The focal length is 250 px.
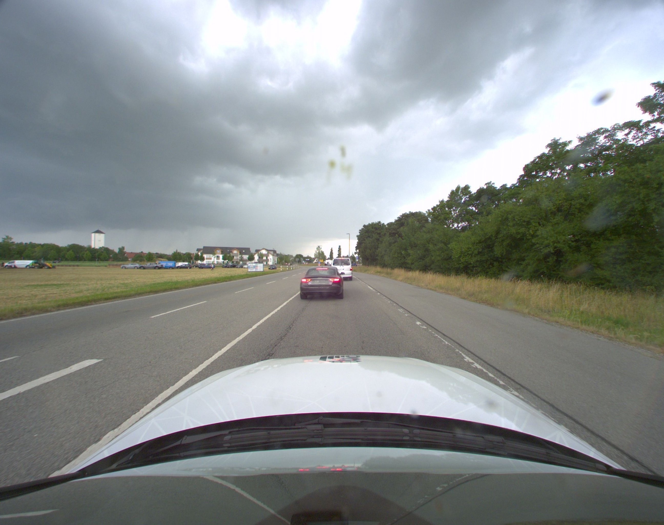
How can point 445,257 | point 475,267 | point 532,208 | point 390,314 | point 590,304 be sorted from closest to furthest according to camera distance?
point 390,314 → point 590,304 → point 532,208 → point 475,267 → point 445,257

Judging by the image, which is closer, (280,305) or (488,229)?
(280,305)

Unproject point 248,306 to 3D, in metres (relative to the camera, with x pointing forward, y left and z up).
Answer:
(9.01, 3.19, -1.62)

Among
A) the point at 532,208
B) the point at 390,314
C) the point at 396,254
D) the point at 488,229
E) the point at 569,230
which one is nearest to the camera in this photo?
the point at 390,314

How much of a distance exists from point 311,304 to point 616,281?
44.2 feet

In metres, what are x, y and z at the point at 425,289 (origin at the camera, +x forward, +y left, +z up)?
(15.16, -5.40, -1.73)

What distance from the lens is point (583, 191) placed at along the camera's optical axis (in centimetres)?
1369

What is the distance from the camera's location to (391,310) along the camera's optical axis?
310 inches

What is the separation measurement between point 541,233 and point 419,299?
27.1 feet

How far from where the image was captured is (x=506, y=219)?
15.9 metres

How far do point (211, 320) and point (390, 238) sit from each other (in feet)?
146

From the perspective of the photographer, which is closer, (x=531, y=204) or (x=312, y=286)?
(x=312, y=286)

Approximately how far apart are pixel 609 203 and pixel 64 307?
2082 centimetres

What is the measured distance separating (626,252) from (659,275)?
140 centimetres

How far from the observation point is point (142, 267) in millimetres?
66187

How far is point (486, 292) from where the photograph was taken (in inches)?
437

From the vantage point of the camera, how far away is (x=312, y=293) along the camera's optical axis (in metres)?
9.72

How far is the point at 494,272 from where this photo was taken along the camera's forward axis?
1904 centimetres

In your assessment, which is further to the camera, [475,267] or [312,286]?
[475,267]

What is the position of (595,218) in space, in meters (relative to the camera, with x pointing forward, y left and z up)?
(12.44, -12.95, 2.12)

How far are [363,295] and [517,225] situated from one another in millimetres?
10559

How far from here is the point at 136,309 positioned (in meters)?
8.58

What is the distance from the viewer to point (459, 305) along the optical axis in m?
9.34
